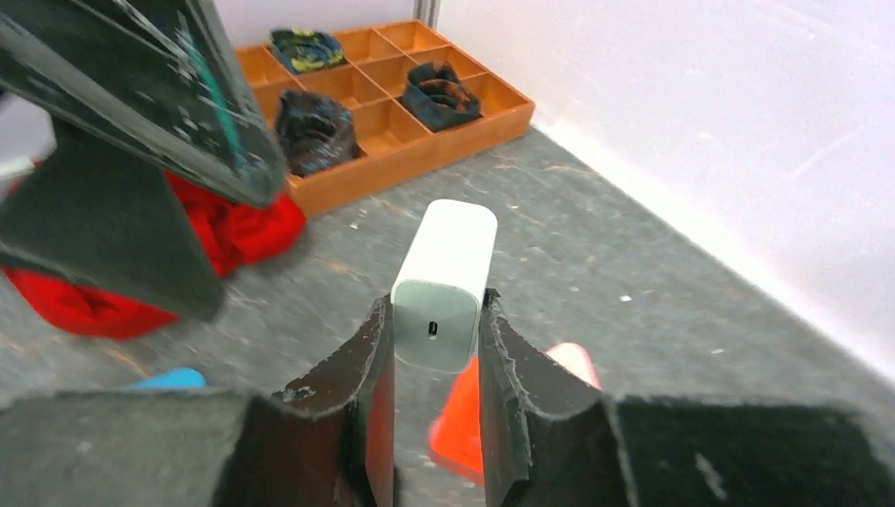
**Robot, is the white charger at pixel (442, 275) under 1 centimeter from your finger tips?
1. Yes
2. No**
2

